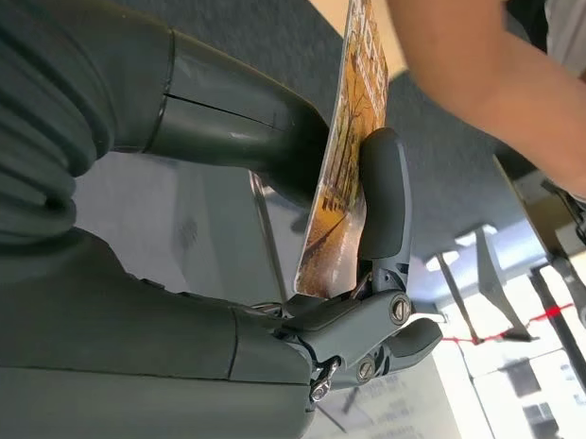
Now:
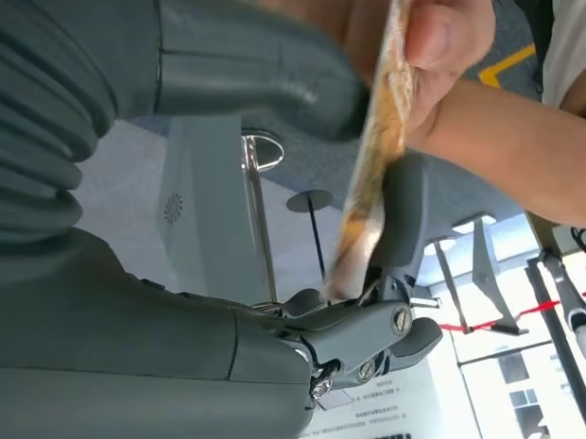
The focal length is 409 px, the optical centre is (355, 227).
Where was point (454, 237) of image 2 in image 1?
[457, 250]
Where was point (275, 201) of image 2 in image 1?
[281, 225]
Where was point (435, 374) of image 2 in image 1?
[448, 390]
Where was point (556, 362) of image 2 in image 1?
[567, 371]
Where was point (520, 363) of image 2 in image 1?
[531, 376]
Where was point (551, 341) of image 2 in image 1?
[562, 348]
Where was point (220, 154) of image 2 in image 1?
[230, 178]
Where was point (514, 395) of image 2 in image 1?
[528, 409]
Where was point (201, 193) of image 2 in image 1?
[215, 215]
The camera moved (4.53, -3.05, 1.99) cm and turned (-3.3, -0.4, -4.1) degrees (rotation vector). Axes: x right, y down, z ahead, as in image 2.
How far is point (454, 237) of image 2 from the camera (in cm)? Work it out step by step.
Match in image 1: (457, 250)
Lens distortion: small
Corrected for the turn = (457, 250) rotated by (3.3, 0.4, 4.1) degrees = (459, 234)
Parallax in x = 459 - 454 = 5 px, too small to triangulate
Depth by eye: about 361.7 cm
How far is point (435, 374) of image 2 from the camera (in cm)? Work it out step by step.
Match in image 1: (448, 390)
Lens distortion: small
Corrected for the turn = (448, 390) rotated by (3.3, 0.4, 4.1) degrees = (438, 370)
Parallax in y = 370 - 374 = -4 px, too small to triangulate
Depth by eye: about 423.4 cm
